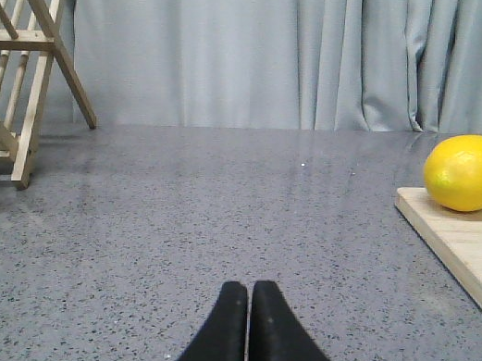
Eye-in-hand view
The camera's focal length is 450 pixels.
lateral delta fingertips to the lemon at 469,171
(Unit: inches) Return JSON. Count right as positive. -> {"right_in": 6.9}
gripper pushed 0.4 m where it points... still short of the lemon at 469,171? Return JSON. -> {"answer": false}
